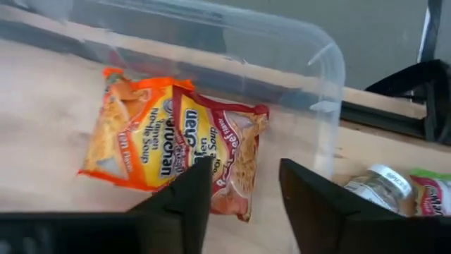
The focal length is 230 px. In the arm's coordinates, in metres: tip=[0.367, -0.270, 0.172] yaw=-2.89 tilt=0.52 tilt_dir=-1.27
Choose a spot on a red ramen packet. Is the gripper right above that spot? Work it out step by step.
Red ramen packet: pixel (225, 159)
Going straight down, the gripper lands at: (239, 166)
Offset right in the picture ≈ -0.014 m
Offset up in the picture ≈ 0.007 m
Picture right, in the arm's axes = (cos(yaw), sin(yaw)) = (cos(-2.89), sin(-2.89)) = (-0.969, -0.249)
Picture up, in the arm's axes = (-sin(yaw), cos(yaw)) = (0.249, -0.969)
Move = offset right * picture right + offset up * picture up = -0.014 * (-0.969, -0.249) + 0.007 * (0.249, -0.969) = (0.015, -0.003) m
New position = tip + move = (0.367, -0.270) + (0.015, -0.003) = (0.382, -0.273) m
Distance to move = sqrt(0.015^2 + (-0.003)^2) = 0.015 m
Lined up (within 0.02 m)? 0.015 < 0.02, so yes
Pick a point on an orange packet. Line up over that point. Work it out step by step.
Orange packet: pixel (130, 147)
Going straight down, the gripper lands at: (239, 166)
Offset right in the picture ≈ -0.115 m
Offset up in the picture ≈ 0.018 m
Picture right, in the arm's axes = (cos(yaw), sin(yaw)) = (cos(-2.89), sin(-2.89)) = (-0.969, -0.249)
Picture up, in the arm's axes = (-sin(yaw), cos(yaw)) = (0.249, -0.969)
Move = offset right * picture right + offset up * picture up = -0.115 * (-0.969, -0.249) + 0.018 * (0.249, -0.969) = (0.116, 0.011) m
New position = tip + move = (0.367, -0.270) + (0.116, 0.011) = (0.483, -0.259) m
Distance to move = sqrt(0.116^2 + 0.011^2) = 0.117 m
Lined up already (within 0.02 m)? 0.117 >= 0.02, so no
